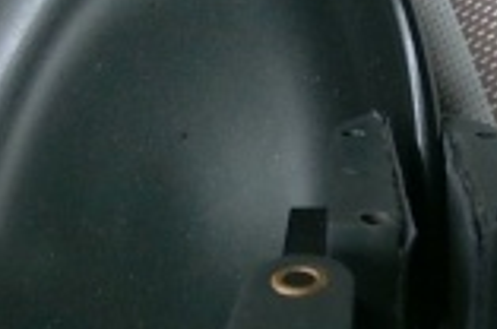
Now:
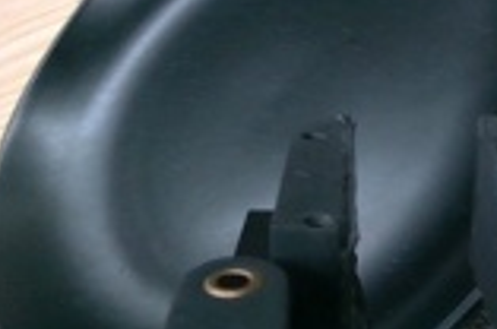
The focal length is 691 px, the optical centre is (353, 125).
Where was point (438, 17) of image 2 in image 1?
[275, 73]
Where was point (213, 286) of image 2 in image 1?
on the gripper
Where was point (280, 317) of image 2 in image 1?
on the gripper
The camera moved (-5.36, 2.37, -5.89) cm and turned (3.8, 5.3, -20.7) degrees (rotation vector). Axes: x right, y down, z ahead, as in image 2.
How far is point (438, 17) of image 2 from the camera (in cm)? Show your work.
In image 1: (275, 73)
Lens distortion: small
Without the rotation = (275, 73) rotated by (-3.8, -5.3, 20.7) degrees = (227, 82)
Disparity in x = 227 - 438 = -211 px
Pixels from centre = 227 - 353 = -126 px
Depth = (focal length · move right - pixels from centre · move ahead) / disparity = (691 · (-5.36) - (-126) · (-5.89)) / (-211) = (-3703.76 - 742.14) / (-211) = -4445.9 / (-211) = 21.1 cm
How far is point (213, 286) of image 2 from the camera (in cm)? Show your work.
In image 1: it moves with the camera, so can't triangulate
Depth by eye ≈ 7.2 cm
